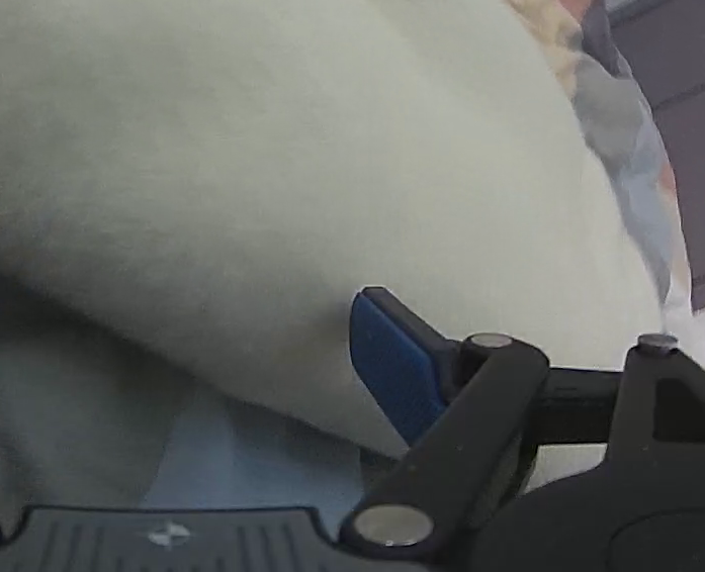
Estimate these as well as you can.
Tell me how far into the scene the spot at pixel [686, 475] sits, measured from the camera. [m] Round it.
Looks like 0.07 metres.
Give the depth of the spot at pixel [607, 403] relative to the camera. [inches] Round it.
Close to 4 inches.
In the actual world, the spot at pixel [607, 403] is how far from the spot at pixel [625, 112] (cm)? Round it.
I'd say 77 centimetres.
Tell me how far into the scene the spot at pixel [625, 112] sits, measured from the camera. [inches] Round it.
I'd say 31 inches.
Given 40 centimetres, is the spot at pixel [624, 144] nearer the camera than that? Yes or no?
no
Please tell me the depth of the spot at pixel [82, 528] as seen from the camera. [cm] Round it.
The spot at pixel [82, 528] sits about 6 centimetres away.
